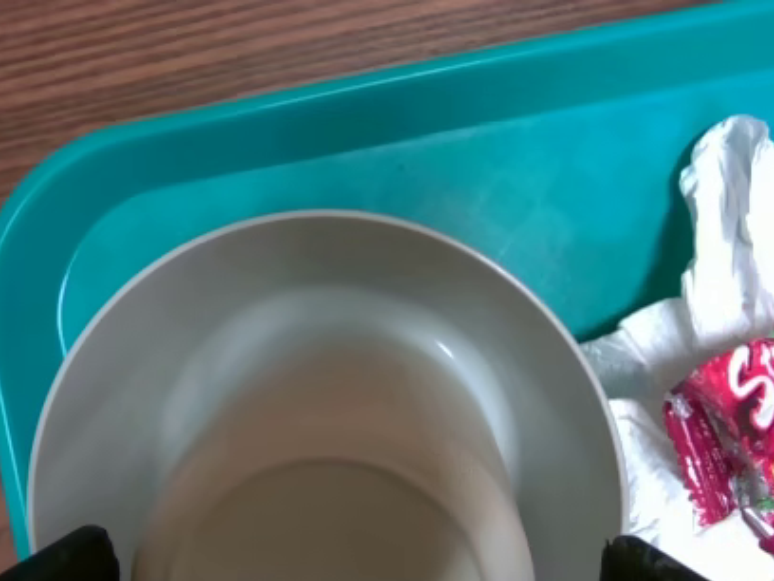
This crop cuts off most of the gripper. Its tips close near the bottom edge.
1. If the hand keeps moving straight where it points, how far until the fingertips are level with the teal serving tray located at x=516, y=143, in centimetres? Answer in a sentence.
Along where the gripper points, the separation between its tips and the teal serving tray located at x=516, y=143 is 10.0 cm.
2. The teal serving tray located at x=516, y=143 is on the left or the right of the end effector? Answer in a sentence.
To grasp the teal serving tray located at x=516, y=143, the jaws have to slide right.
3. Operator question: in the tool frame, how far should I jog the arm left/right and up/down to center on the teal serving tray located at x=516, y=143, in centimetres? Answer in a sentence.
The alignment correction needed for the teal serving tray located at x=516, y=143 in the gripper frame is 4.2 cm right and 4.8 cm up.
